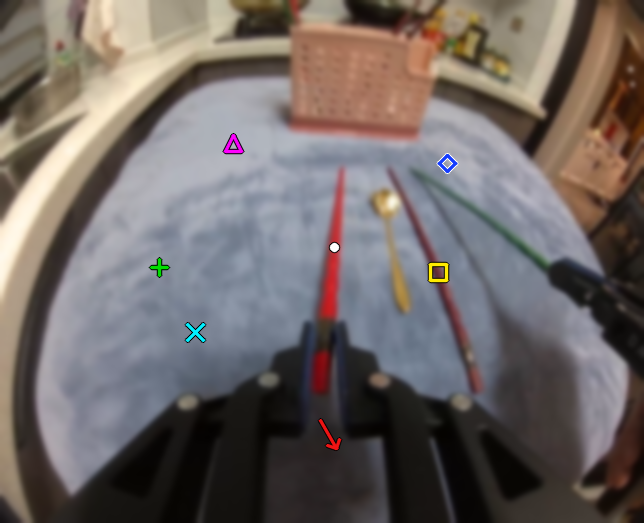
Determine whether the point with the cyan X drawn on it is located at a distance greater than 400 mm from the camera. Nope
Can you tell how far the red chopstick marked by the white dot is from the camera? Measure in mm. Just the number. 197
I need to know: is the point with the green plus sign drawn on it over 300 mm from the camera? Nope
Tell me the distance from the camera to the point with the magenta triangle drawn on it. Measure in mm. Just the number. 293
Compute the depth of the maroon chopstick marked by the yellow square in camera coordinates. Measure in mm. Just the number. 205
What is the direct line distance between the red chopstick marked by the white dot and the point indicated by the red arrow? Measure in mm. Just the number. 141
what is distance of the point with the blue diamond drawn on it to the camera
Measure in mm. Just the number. 299
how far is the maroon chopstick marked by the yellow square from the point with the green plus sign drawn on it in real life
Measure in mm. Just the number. 229
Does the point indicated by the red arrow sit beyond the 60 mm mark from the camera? Yep
